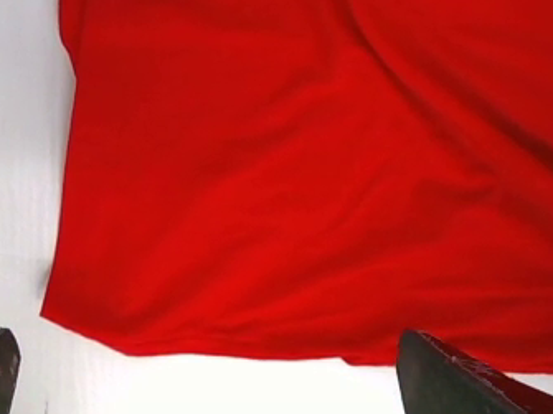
Current distance from fingertips to the red cloth near column 393, row 96? Measure in cm. 20.6 centimeters.
